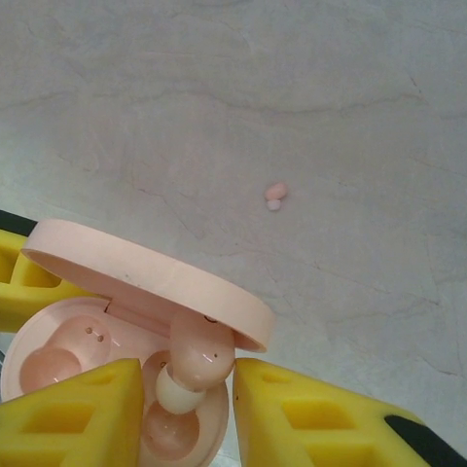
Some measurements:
To reach the pale pink charging case seen at <83, 333>, which way would the earbud need to slide across the image, right or left?
(A) left
(B) right
Answer: A
Considering only down and up in the image, which one backs the gripper off from the earbud?
(A) down
(B) up
Answer: A
